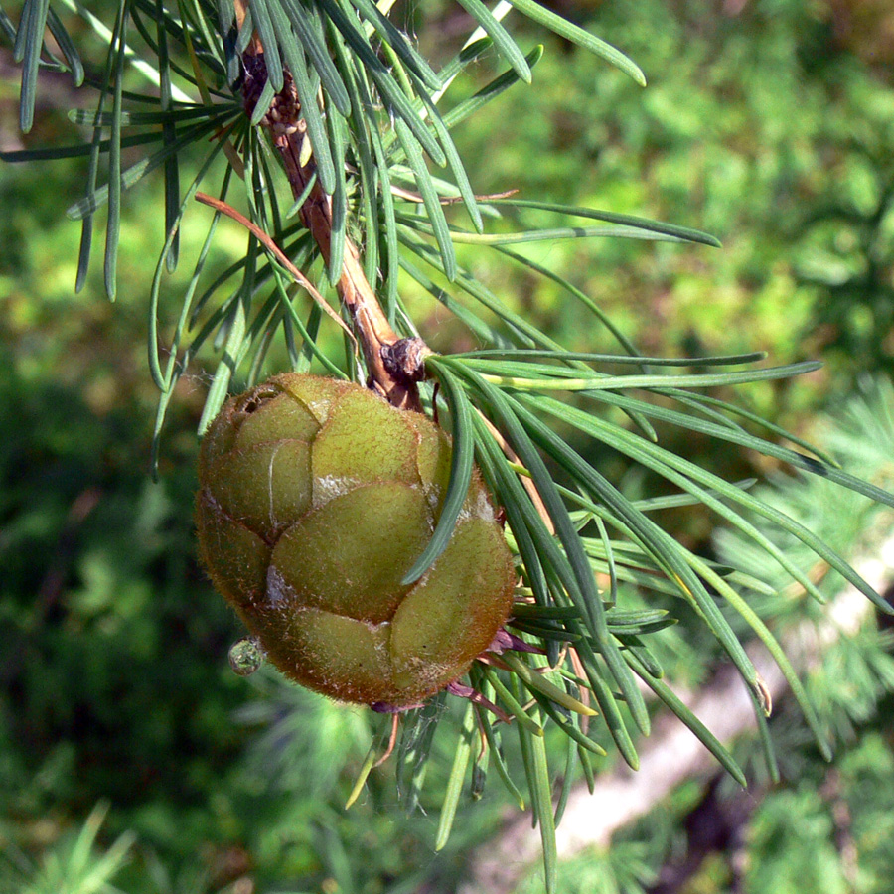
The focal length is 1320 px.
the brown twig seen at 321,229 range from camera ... 0.109 m
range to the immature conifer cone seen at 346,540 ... 0.090 m
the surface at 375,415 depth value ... 0.093 m
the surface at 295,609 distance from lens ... 0.091 m
